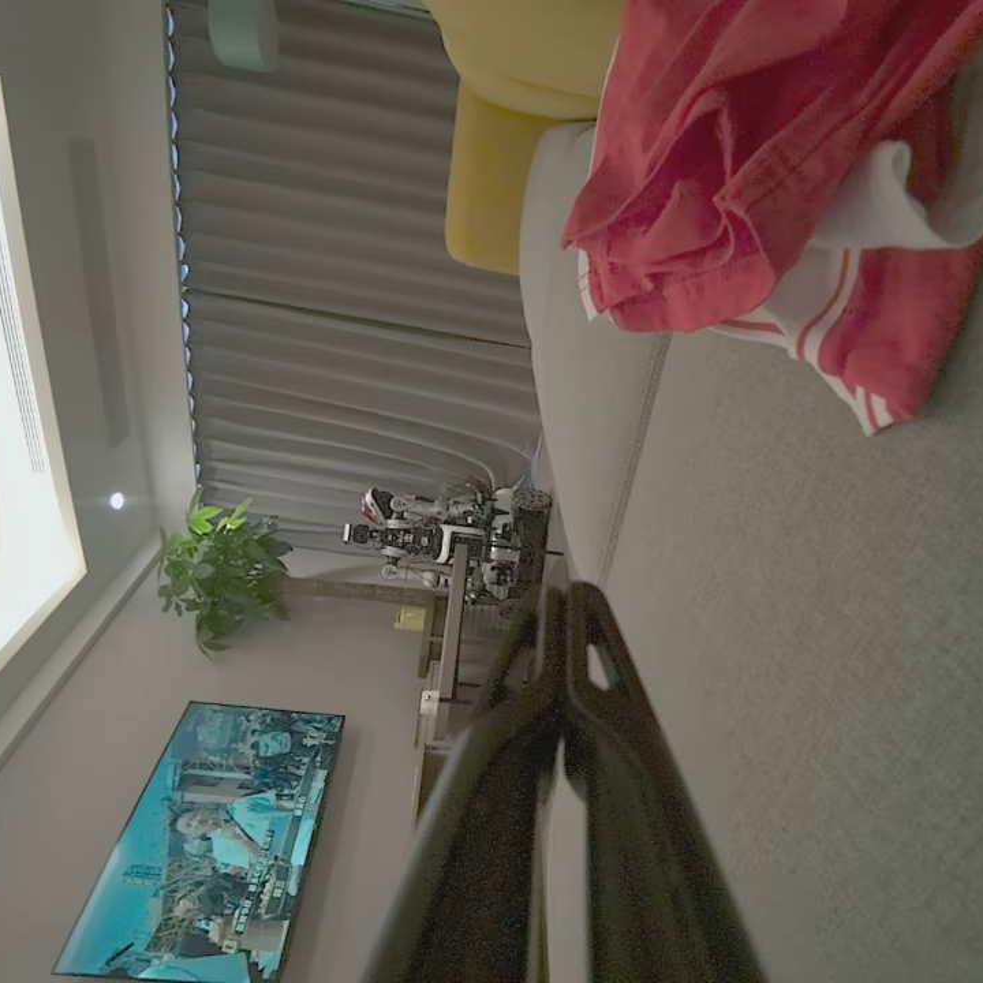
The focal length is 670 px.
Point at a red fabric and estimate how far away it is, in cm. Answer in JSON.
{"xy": [762, 86], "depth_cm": 18.4}
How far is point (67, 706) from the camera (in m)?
3.01
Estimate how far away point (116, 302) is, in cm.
355.4
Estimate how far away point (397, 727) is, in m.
3.30
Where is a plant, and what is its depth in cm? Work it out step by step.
Position in the image: (221, 571)
Opposite edges: (219, 651), (228, 514)
Apparent size = sqrt((228 - 219)^2 + (651 - 514)^2) = 137 px
Actual size ≈ 72.3 cm
Depth = focal length * actual size / apparent size = 670 * 72.3 / 137 = 353.6 cm
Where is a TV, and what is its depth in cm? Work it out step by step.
Position in the image: (191, 905)
Opposite edges: (124, 826), (302, 871)
Apparent size = sqrt((302 - 124)^2 + (871 - 826)^2) = 184 px
Actual size ≈ 72.0 cm
Depth = focal length * actual size / apparent size = 670 * 72.0 / 184 = 262.2 cm
